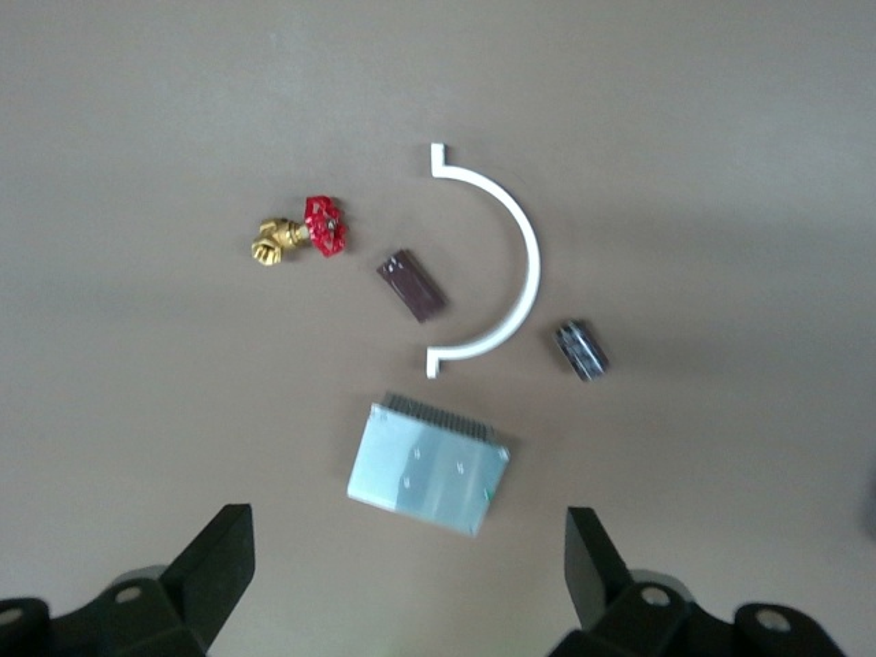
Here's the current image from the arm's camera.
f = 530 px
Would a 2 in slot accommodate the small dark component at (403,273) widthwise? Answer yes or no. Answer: yes
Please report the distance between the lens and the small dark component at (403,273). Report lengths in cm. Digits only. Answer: 45.3
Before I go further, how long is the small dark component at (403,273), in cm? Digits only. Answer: 6.3
